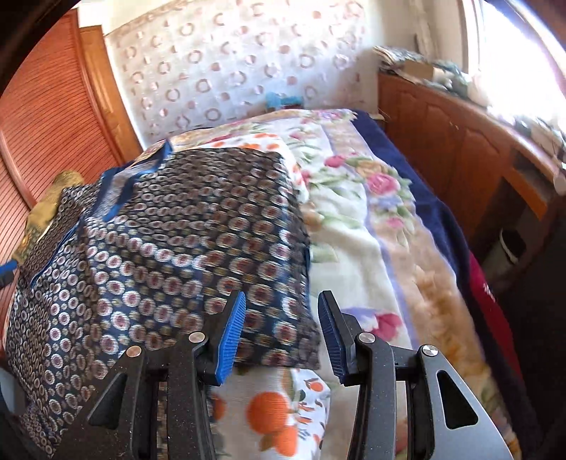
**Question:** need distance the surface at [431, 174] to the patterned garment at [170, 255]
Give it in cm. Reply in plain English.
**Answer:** roughly 137.7 centimeters

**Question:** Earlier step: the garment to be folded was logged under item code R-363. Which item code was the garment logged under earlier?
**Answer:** The garment was logged under item code R-363.

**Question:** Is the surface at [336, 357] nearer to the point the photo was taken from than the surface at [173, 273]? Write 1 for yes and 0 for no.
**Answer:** 1

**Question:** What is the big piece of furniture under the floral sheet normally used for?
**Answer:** It is a bed, normally used for sleeping or resting.

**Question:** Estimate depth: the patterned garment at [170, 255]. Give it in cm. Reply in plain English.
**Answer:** Estimated at 15.7 centimeters.

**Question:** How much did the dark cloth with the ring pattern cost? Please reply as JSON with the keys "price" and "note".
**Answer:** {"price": null, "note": "The photo doesn't show what the cloth cost, so I can't tell."}

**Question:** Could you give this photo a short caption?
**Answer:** Patterned dark garment spread on a bed

